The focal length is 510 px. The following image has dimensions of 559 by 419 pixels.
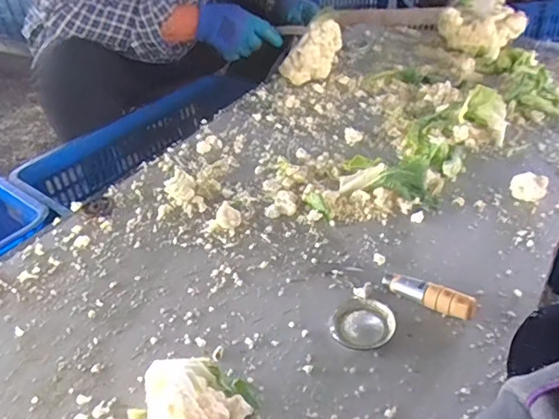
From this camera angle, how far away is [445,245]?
1.993 feet

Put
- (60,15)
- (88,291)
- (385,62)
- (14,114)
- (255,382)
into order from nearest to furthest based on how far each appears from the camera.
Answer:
(255,382), (88,291), (60,15), (385,62), (14,114)

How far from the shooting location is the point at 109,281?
1.983ft

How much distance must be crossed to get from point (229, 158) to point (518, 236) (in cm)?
43.5

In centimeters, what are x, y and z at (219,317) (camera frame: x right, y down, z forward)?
(-6.5, 11.6, 54.5)

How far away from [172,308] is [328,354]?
0.182 meters

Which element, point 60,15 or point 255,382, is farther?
point 60,15

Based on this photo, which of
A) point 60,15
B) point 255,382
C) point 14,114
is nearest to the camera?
point 255,382

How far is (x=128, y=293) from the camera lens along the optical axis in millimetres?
586

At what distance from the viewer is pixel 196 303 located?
562 mm

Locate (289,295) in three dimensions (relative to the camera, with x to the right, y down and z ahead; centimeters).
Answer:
(1.1, 9.6, 56.3)

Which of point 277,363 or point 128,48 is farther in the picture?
point 128,48

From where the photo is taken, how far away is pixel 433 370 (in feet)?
1.539

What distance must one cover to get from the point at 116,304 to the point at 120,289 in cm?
2.5

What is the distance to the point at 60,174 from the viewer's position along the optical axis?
96.4cm

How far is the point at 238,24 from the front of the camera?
0.959 metres

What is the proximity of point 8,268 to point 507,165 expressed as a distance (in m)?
0.693

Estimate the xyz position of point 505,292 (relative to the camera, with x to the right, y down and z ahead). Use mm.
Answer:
(242, 88, 541)

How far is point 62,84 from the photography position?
0.970m

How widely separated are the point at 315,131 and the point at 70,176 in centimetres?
48.5

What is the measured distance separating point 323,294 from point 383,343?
0.091 m

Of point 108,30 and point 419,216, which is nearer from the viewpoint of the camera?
point 419,216

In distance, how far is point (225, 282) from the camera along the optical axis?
58.4cm
